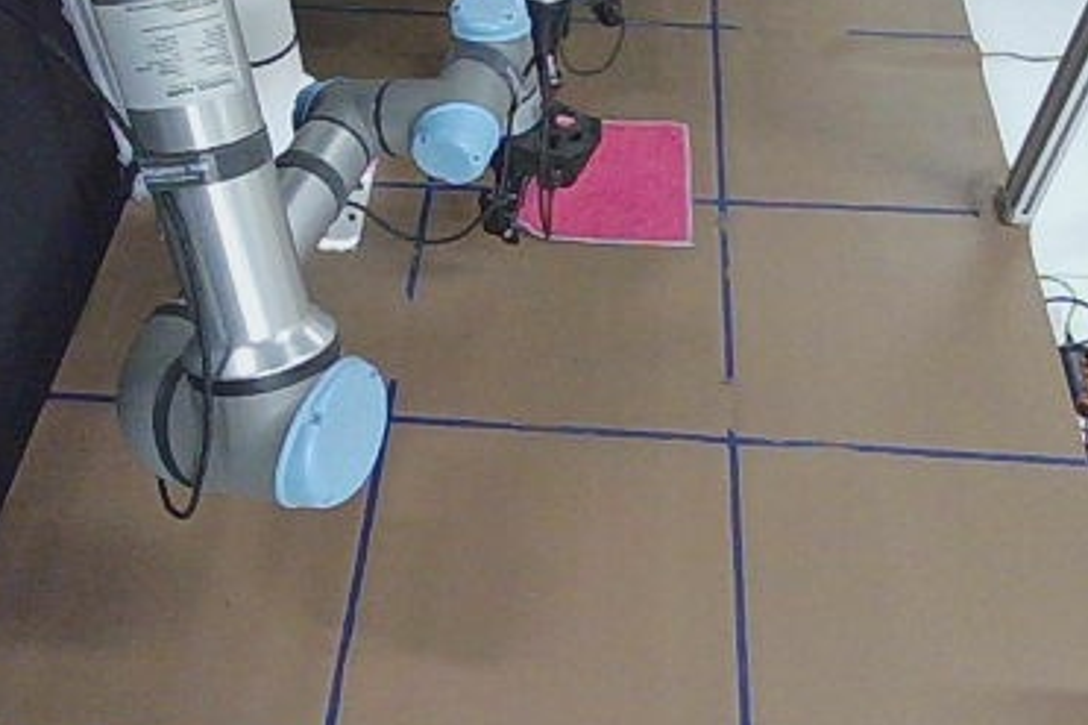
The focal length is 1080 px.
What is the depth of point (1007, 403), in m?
1.267
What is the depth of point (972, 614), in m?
1.111
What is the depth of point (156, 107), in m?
0.679
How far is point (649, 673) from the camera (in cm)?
107.4
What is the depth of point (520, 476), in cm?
121.1
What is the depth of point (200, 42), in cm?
66.4
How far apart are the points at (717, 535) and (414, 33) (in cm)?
97.3
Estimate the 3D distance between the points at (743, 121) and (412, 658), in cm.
94.0
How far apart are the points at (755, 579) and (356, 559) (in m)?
0.421
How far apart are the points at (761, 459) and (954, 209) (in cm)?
51.3
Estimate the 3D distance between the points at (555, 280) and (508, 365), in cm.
15.2
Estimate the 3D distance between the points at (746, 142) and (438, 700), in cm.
93.1
